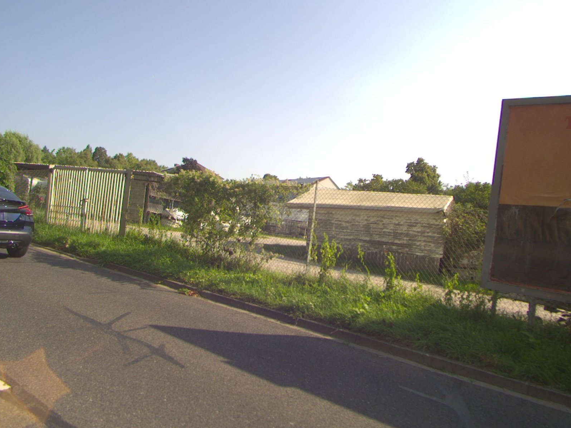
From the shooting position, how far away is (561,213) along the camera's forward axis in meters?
4.78

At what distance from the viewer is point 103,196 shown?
10.7 m

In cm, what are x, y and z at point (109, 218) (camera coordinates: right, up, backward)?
(-518, -14, -1047)

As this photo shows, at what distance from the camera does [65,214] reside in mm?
11615

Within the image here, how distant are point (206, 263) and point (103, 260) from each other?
2.35 metres

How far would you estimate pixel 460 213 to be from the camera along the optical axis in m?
13.2

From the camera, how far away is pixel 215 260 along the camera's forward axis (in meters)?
7.94

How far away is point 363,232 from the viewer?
1298cm

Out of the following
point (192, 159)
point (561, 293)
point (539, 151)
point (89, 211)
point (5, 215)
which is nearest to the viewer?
point (561, 293)

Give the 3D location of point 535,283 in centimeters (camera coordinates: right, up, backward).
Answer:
(352, -95, -485)

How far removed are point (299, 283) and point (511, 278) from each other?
3.43 m

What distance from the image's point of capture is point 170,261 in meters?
7.84

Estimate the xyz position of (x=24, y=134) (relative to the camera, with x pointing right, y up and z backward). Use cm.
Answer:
(-4565, 1332, -6295)

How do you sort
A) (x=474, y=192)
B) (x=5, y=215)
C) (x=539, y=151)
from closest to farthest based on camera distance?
(x=539, y=151), (x=5, y=215), (x=474, y=192)

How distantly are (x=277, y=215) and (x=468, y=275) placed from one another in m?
7.64

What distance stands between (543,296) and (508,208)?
1.27 metres

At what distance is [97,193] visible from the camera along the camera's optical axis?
1078 centimetres

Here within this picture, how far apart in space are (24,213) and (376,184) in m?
54.6

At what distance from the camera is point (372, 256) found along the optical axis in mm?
12735

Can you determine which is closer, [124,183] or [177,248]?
[177,248]

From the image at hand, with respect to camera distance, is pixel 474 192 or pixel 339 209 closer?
pixel 339 209

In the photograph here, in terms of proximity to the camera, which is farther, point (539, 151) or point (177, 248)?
point (177, 248)

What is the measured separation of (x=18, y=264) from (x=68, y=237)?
2.56m
